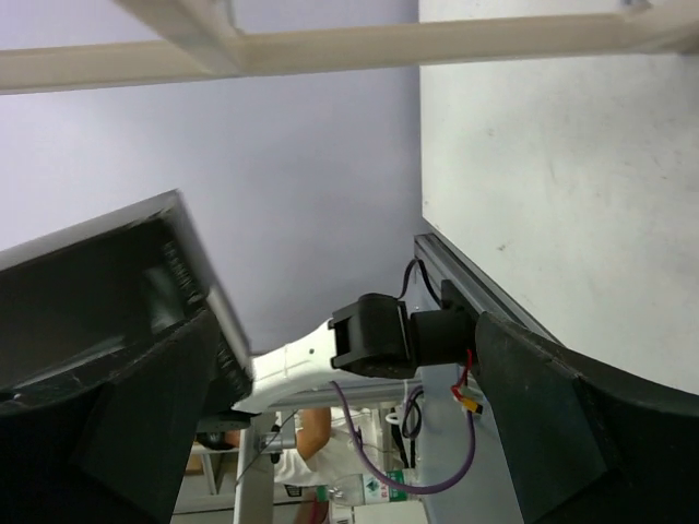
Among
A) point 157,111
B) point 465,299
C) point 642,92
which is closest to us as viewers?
point 642,92

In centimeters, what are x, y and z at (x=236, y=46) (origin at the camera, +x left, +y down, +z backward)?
(3.6, -7.0, -13.8)

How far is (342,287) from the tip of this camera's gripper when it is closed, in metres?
0.640

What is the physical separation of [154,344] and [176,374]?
11mm

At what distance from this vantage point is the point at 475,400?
1.531ft

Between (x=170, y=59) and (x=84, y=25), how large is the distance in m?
0.654

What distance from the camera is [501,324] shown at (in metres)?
0.127

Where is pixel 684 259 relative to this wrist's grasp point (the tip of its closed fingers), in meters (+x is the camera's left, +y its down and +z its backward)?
(-0.149, -0.019, -0.035)

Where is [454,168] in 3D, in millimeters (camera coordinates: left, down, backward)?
(-126, -108, -503)

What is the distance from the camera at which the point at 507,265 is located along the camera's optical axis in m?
0.375

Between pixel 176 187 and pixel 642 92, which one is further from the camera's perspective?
pixel 176 187

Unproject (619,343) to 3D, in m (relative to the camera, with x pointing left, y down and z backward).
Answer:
(-0.148, 0.045, -0.231)

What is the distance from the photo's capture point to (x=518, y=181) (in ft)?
1.110

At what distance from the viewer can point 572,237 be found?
26.9cm

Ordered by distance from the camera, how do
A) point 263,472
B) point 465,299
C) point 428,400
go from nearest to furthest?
point 465,299 < point 428,400 < point 263,472

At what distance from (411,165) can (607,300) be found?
20.79 inches

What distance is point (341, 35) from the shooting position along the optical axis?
0.158 metres

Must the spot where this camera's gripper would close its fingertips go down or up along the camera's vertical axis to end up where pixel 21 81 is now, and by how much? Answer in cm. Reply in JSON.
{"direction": "up", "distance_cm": 8.4}

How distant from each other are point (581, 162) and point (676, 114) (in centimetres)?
7.1

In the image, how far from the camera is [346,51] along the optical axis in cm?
15.9

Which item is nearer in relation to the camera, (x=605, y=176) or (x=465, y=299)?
(x=605, y=176)

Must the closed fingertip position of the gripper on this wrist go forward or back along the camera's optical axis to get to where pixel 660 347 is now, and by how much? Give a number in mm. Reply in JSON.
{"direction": "forward", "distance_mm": 52}

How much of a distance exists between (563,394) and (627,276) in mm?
167

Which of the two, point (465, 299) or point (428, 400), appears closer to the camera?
point (465, 299)

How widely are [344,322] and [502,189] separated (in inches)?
8.53

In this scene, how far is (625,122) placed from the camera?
0.695 feet

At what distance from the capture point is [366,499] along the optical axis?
904 millimetres
